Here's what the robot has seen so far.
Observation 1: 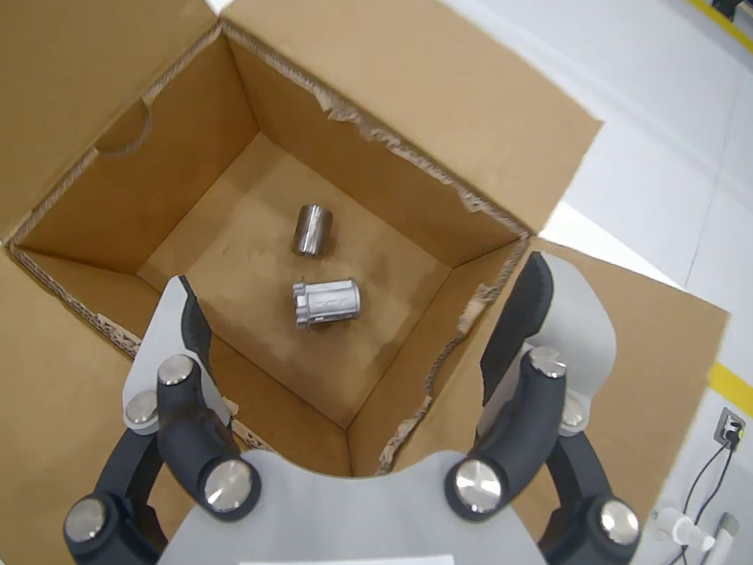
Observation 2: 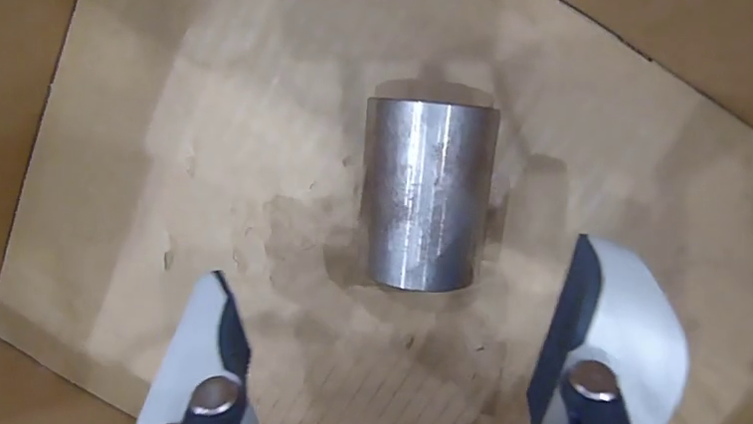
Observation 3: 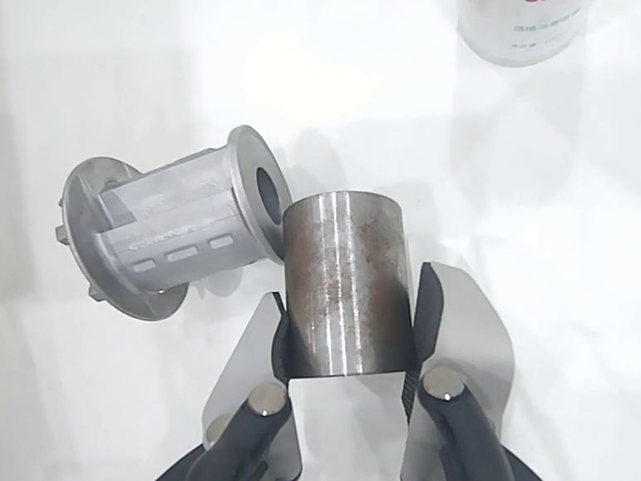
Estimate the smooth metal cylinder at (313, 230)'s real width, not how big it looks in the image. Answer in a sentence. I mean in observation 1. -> For the smooth metal cylinder at (313, 230), the width is 1.5 inches.
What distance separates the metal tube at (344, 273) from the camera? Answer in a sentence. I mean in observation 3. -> Relative to the camera, the metal tube at (344, 273) sits at a depth of 4.2 inches.
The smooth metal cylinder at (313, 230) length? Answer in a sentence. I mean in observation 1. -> The length of the smooth metal cylinder at (313, 230) is about 2.2 inches.
